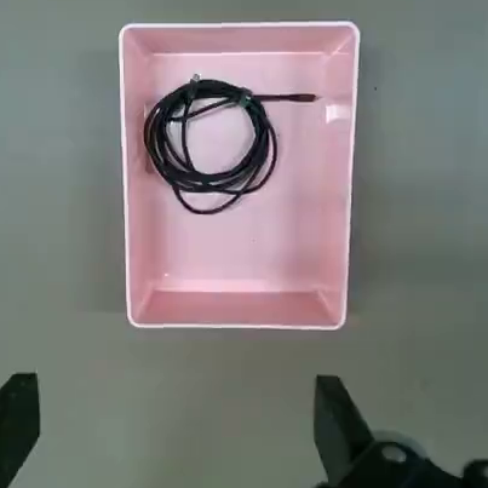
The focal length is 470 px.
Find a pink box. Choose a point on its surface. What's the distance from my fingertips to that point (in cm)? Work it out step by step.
Where the fingertips would meet: at (179, 383), depth: about 15.6 cm
Pink box: at (263, 263), depth: about 61.1 cm
Ahead = object depth - fingertip depth = 61.1 - 15.6 = 45.5 cm
Right of the fingertips: about 8.5 cm
Down from the fingertips: about -0.8 cm
Straight-line distance = sqrt(ahead^2 + right^2 + down^2) = sqrt(45.5^2 + 8.5^2 + (-0.8)^2) = 46.3 cm
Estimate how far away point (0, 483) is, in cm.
11.6
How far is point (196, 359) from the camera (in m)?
0.640
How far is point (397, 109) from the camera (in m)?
0.569
